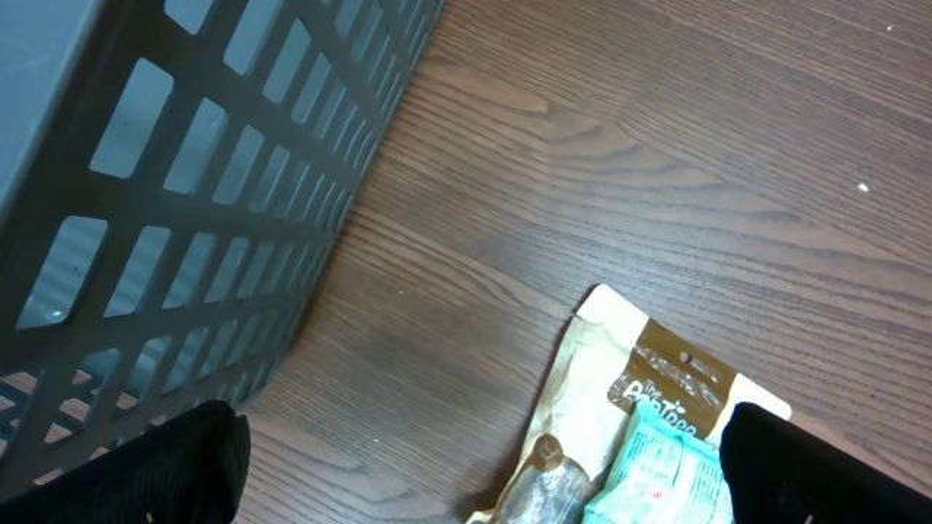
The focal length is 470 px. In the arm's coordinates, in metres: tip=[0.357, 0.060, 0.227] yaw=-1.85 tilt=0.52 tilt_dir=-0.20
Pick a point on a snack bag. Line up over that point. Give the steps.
Snack bag: pixel (626, 364)
Spot straight below the gripper: (482, 331)
Offset right in the picture ≈ 0.096 m
Offset up in the picture ≈ -0.019 m
Picture right, in the arm's axes = (cos(yaw), sin(yaw)) = (cos(-1.85), sin(-1.85)) = (-0.276, -0.961)
Picture up, in the arm's axes = (-sin(yaw), cos(yaw)) = (0.961, -0.276)
Move = offset right * picture right + offset up * picture up = 0.096 * (-0.276, -0.961) + (-0.019) * (0.961, -0.276) = (-0.045, -0.087) m
New position = tip + move = (0.357, 0.060) + (-0.045, -0.087) = (0.312, -0.027) m
Length of the move = sqrt((-0.045)^2 + (-0.087)^2) = 0.098 m
Lined up before moving (within 0.02 m)? 0.098 >= 0.02, so no
